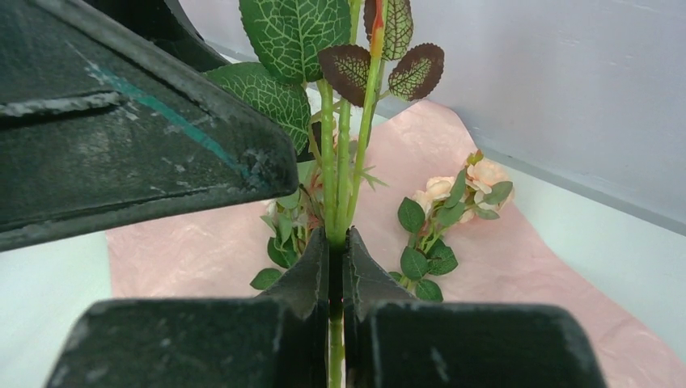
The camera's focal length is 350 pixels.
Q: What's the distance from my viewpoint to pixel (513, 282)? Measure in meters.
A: 0.424 meters
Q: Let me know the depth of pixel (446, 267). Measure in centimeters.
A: 41.8 centimeters
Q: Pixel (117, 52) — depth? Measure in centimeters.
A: 6.6 centimeters
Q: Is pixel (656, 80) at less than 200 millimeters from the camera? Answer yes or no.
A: no
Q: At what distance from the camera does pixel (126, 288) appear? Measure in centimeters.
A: 43.4 centimeters
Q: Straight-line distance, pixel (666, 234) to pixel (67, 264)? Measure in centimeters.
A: 78.8 centimeters
